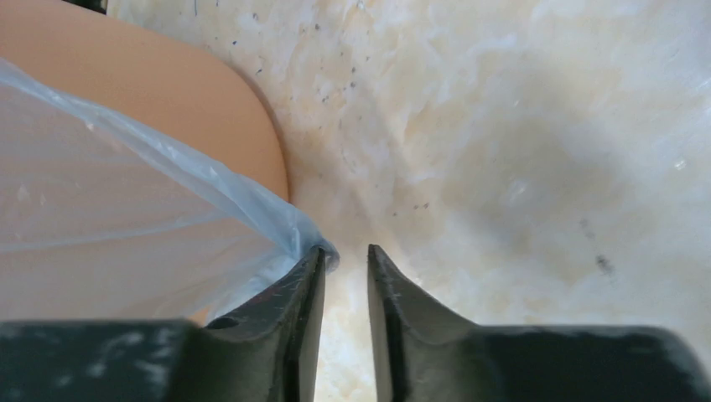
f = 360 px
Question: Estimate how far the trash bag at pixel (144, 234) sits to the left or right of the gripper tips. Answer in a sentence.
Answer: Seen from the wrist camera, the trash bag is offset from the fingertips by 3.7 inches left.

